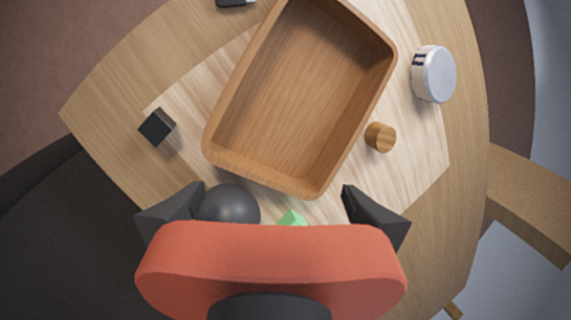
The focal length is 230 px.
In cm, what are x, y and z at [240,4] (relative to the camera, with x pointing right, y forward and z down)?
(-4.2, 18.6, -15.2)

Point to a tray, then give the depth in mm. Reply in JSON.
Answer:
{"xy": [300, 91], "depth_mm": 243}

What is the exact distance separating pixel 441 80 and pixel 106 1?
4.355 ft

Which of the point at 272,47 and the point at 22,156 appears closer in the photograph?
the point at 272,47

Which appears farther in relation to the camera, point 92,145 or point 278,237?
point 92,145

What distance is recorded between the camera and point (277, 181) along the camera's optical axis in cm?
23.4

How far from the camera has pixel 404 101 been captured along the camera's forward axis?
0.295 metres

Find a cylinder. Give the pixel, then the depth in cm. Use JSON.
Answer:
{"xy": [380, 136], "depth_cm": 26.8}

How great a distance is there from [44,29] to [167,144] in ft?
4.475

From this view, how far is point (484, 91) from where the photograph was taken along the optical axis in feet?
1.173

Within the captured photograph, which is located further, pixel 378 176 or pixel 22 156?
pixel 22 156

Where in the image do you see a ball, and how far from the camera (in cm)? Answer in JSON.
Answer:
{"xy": [229, 205], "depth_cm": 20.8}

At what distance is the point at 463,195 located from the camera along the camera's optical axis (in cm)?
46.0

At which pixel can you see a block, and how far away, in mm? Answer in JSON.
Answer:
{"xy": [156, 127], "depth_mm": 190}

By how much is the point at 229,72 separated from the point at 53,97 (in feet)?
4.263

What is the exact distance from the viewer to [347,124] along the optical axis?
9.92 inches

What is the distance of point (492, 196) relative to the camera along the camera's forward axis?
1077 millimetres

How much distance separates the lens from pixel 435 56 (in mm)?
243

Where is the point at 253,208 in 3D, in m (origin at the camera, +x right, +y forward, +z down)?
(-0.032, 0.222, 0.048)

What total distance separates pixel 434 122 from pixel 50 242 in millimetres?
734

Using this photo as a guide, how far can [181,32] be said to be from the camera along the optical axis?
0.187 m

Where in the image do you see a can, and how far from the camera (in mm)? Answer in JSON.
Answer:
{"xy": [433, 74], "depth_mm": 252}
